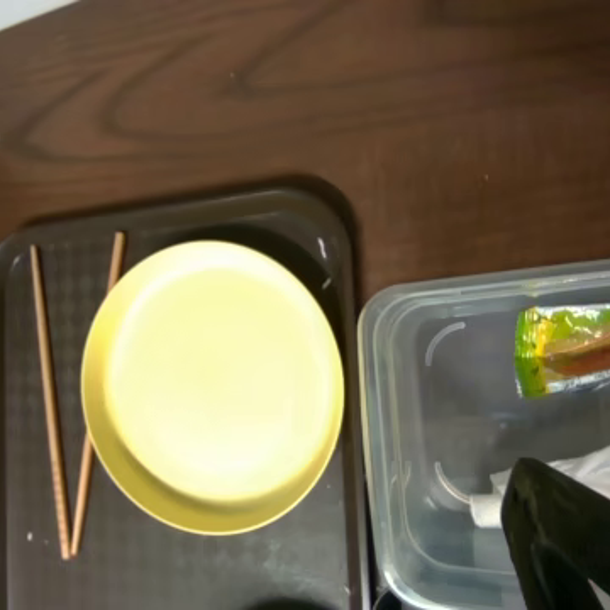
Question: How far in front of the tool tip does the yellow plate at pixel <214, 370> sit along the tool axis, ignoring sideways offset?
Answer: 24.7cm

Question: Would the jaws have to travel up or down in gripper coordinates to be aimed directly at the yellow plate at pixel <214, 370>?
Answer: down

